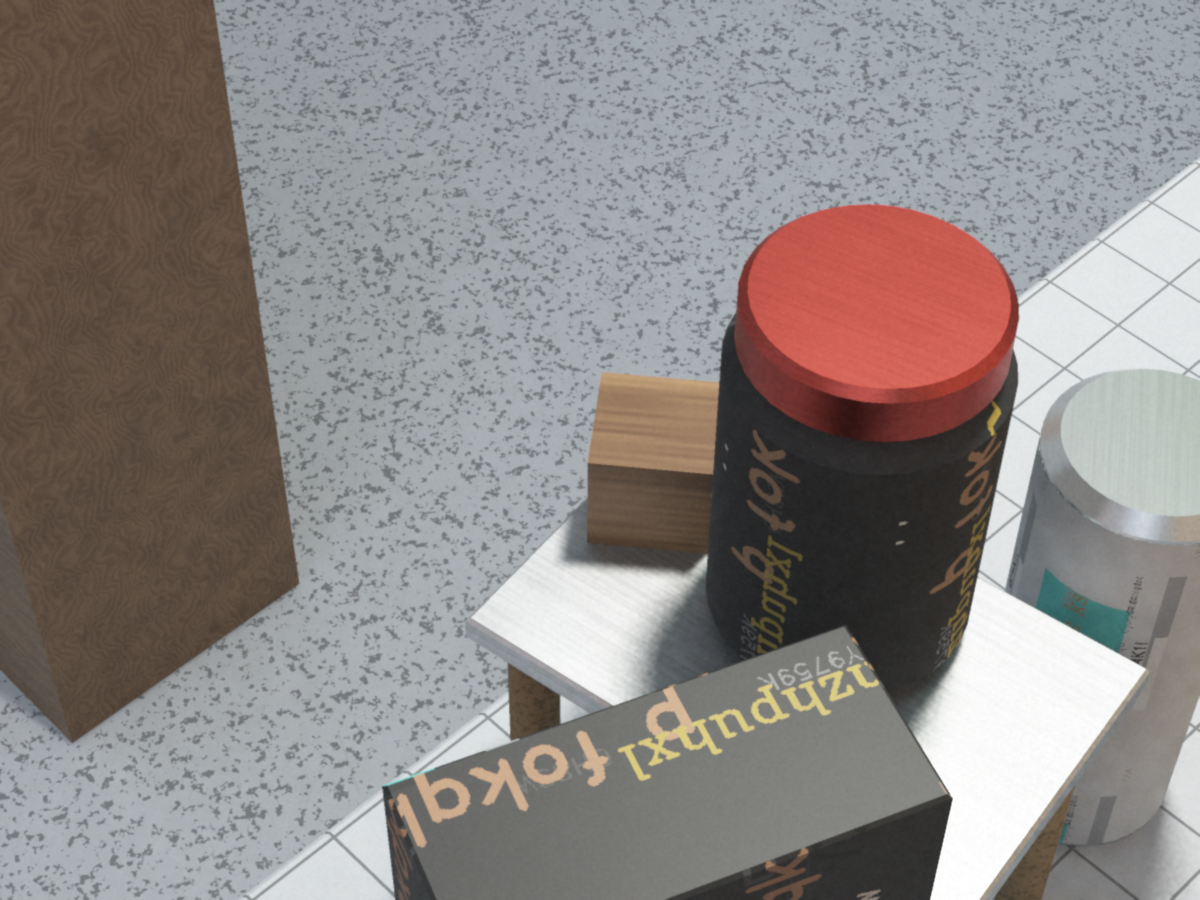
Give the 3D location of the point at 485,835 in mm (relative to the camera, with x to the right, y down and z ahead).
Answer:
(-19, 65, 386)

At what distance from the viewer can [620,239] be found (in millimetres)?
1864

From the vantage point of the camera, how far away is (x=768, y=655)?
41.1 centimetres

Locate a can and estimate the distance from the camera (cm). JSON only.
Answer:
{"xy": [1121, 571], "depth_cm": 51.5}

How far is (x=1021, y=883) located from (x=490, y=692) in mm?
1004

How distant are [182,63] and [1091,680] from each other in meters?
0.850

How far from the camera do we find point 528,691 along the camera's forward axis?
534mm

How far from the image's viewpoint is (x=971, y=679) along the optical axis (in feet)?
1.688

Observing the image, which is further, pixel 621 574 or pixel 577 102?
pixel 577 102

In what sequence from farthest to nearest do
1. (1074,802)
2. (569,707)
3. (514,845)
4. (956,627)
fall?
(569,707) > (1074,802) > (956,627) > (514,845)

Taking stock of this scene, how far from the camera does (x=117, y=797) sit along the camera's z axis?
1.505 meters

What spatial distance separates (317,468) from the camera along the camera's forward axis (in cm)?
169.8

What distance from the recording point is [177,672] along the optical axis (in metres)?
1.573

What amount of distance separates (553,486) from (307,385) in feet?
0.707

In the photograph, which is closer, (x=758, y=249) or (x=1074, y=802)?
(x=758, y=249)

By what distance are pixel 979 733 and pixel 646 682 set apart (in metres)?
0.075

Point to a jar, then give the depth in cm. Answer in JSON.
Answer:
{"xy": [860, 436], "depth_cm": 44.4}

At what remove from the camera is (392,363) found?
1.770 m

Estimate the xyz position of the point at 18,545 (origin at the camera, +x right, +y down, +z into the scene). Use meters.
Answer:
(-0.350, 0.057, 1.375)
